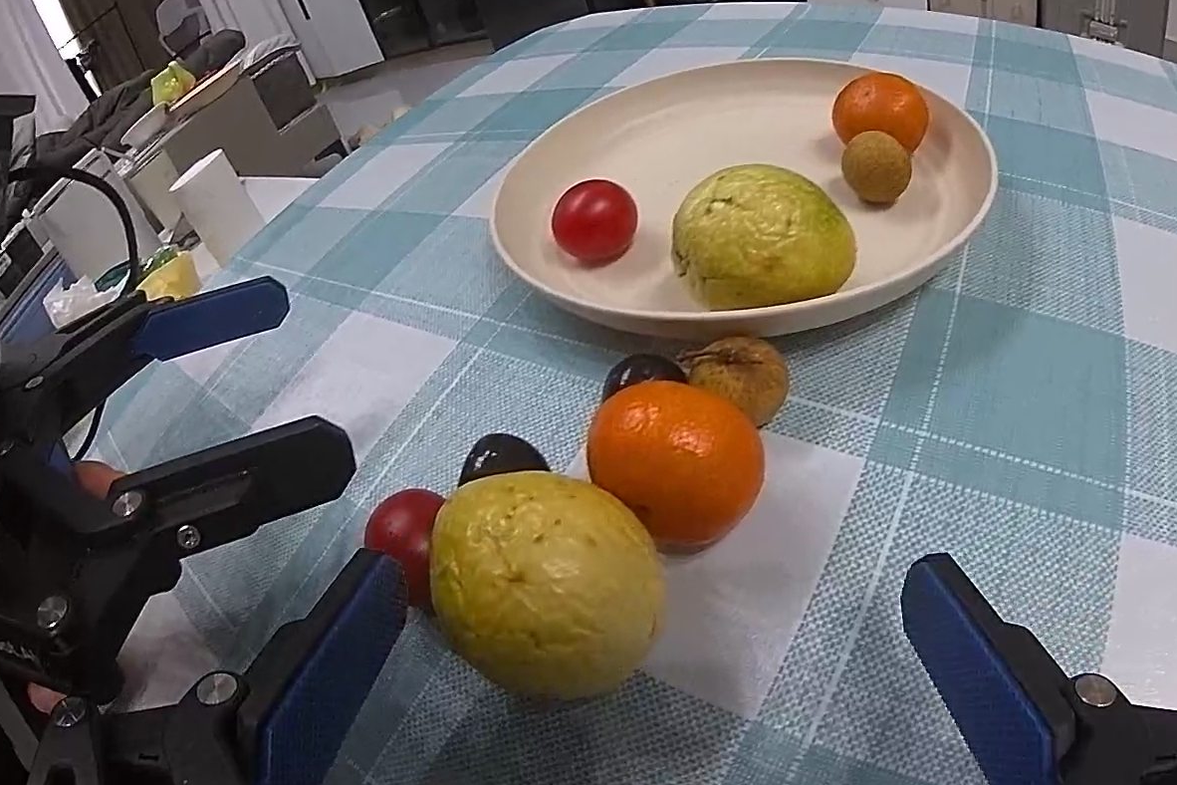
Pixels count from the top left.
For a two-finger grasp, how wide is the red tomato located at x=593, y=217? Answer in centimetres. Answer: around 3.2 cm
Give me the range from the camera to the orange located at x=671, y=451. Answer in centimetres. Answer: around 13.4 cm
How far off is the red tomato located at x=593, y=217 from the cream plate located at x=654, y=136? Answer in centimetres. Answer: around 10.3 cm
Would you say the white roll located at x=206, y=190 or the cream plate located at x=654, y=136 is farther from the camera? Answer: the white roll
